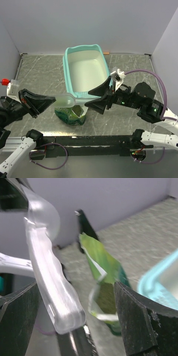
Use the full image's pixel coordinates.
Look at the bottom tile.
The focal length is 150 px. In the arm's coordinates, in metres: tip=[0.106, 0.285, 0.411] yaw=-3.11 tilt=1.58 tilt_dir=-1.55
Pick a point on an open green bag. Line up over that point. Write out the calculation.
Open green bag: pixel (104, 271)
Spot straight below the gripper: (120, 354)
Offset right in the image ≈ 0.013 m (measured parallel to the ground, though from here the point appears left of the landing spot)
Offset up in the image ≈ 0.114 m
Image right, in the arm's axes = (cos(yaw), sin(yaw)) = (cos(-3.11), sin(-3.11)) = (-1.000, -0.032)
Image up, in the arm's axes = (-sin(yaw), cos(yaw)) = (0.032, -1.000)
Move = offset right × image right + offset up × image up = 0.013 × (-1.000, -0.032) + 0.114 × (0.032, -1.000) = (-0.009, -0.114) m
Goal = tip + move = (0.106, 0.285) + (-0.009, -0.114) = (0.097, 0.171) m
Distance to move = √((-0.009)² + (-0.114)²) = 0.114 m
Lined up already (within 0.02 m)? 0.114 ≥ 0.02, so no
